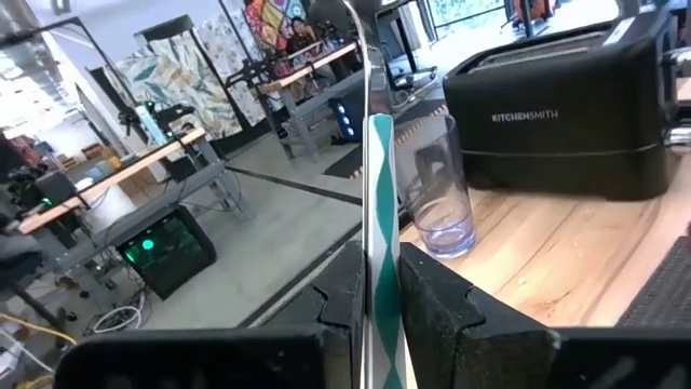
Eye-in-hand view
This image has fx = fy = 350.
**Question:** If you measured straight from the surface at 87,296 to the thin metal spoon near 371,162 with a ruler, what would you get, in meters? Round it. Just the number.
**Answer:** 3.35

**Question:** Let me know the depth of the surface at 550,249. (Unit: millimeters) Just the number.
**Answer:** 357

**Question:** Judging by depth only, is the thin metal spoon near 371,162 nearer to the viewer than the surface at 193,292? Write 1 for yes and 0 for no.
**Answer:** 1

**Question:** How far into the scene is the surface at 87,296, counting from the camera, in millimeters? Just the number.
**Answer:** 2662

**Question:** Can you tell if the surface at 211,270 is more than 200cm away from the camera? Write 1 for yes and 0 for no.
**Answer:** 1

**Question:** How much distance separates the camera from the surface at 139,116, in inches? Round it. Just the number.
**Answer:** 100

